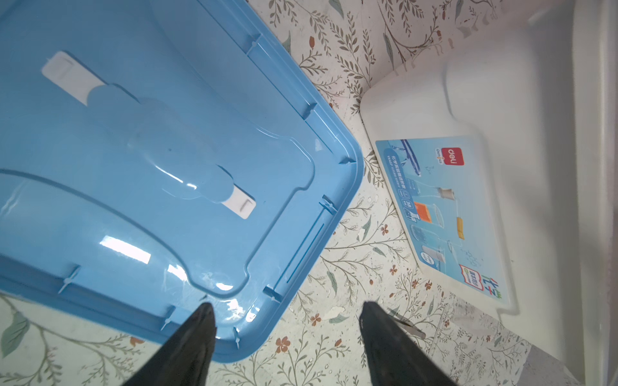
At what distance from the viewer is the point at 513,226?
0.168 meters

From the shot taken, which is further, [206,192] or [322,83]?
[322,83]

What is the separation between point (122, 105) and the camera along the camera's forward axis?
6.14 inches

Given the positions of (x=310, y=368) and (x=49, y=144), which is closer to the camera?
(x=49, y=144)

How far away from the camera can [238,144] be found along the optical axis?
19.4 centimetres

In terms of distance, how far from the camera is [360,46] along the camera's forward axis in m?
0.243

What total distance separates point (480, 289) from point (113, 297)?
35.8 cm

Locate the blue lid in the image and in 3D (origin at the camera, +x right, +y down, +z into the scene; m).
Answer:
(150, 151), at (-0.107, -0.028, 0.166)

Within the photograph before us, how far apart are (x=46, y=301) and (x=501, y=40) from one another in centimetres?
31.3

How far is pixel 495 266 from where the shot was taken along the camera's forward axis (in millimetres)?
205

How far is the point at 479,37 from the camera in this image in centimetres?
13.7

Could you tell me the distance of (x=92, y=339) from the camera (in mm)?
171

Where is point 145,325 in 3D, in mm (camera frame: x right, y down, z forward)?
(-118, 103, 177)

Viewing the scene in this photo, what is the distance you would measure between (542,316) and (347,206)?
189 mm

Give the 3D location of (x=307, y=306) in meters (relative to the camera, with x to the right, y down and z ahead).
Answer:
(0.020, 0.128, 0.255)

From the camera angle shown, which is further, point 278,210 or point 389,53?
point 389,53

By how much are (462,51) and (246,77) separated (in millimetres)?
157

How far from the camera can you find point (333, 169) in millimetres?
241
